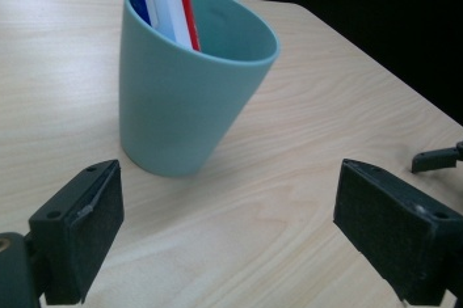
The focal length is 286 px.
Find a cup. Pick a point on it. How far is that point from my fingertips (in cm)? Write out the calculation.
Where the fingertips would meet: at (225, 175), depth ≈ 11.4 cm
Cup: at (185, 98), depth ≈ 14.2 cm
Forward = object depth - fingertip depth = 14.2 - 11.4 = 2.8 cm
Right of the fingertips ≈ -1.7 cm
Down from the fingertips ≈ -3.7 cm
Distance = √(forward² + right² + down²) = √(2.8² + (-1.7)² + (-3.7)²) = 4.9 cm
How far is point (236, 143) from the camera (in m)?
0.25
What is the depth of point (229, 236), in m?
0.19
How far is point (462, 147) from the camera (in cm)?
28.3
